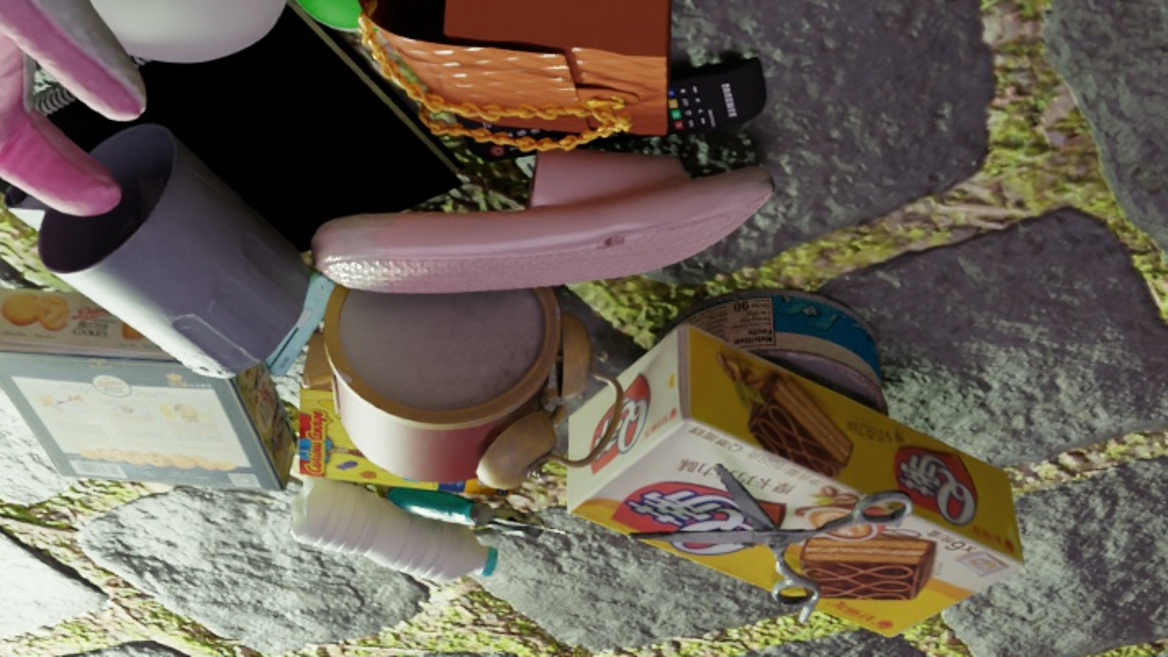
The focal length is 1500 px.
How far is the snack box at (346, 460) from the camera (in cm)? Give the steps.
Opposite edges: (315, 338), (496, 495)
True size ≈ 13.9 cm
Size in pixels = √((496 - 315)² + (495 - 338)²) = 240 px
Distance from the camera = focal length · true size / size in pixels = 1500 · 13.9 / 240 = 86.9 cm
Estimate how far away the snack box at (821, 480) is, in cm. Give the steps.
Opposite edges: (586, 403), (1008, 572)
True size ≈ 24.5 cm
Size in pixels = √((1008 - 586)² + (572 - 403)²) = 455 px
Distance from the camera = focal length · true size / size in pixels = 1500 · 24.5 / 455 = 80.8 cm
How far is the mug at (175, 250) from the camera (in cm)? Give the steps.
Opposite edges: (91, 153), (299, 322)
True size ≈ 13.1 cm
Size in pixels = √((299 - 91)² + (322 - 153)²) = 268 px
Distance from the camera = focal length · true size / size in pixels = 1500 · 13.1 / 268 = 73.3 cm
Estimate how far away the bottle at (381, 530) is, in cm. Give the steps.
Opposite edges: (293, 502), (495, 564)
True size ≈ 13.6 cm
Size in pixels = √((495 - 293)² + (564 - 502)²) = 211 px
Distance from the camera = focal length · true size / size in pixels = 1500 · 13.6 / 211 = 96.7 cm
